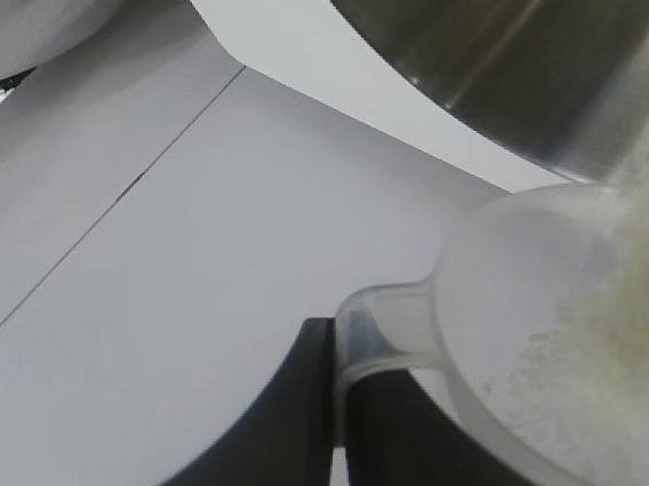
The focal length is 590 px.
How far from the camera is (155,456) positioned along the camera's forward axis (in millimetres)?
532

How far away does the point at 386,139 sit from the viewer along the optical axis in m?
0.627

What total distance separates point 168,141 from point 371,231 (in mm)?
322

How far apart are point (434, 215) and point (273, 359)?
7.85 inches

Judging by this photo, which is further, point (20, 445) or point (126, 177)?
point (126, 177)

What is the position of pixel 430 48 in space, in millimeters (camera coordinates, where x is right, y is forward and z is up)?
(34, 185, 61)

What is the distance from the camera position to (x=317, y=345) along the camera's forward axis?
0.105 meters

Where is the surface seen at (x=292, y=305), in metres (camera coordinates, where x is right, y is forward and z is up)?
(-0.030, 0.563, -0.058)

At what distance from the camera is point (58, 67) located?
941 millimetres

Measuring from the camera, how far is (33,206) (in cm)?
78.0

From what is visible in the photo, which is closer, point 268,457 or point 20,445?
point 268,457

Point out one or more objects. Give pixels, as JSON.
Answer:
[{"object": "scoop", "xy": [571, 339]}]

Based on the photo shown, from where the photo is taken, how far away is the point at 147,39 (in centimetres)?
89.2

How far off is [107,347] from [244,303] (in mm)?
152

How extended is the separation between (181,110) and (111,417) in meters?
0.396

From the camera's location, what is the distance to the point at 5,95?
943 millimetres

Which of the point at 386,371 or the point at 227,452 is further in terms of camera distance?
the point at 386,371

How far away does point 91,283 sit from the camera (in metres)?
0.670
